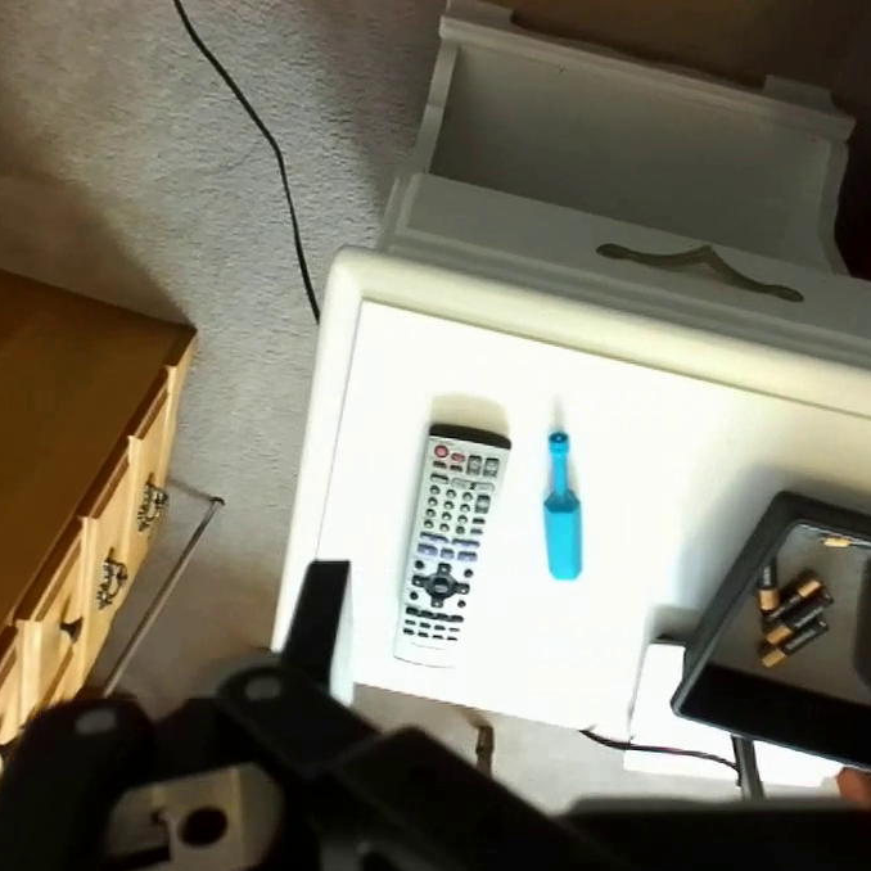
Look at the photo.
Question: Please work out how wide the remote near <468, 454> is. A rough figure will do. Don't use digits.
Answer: two inches

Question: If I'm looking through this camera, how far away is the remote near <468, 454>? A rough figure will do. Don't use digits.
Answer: twenty-two inches

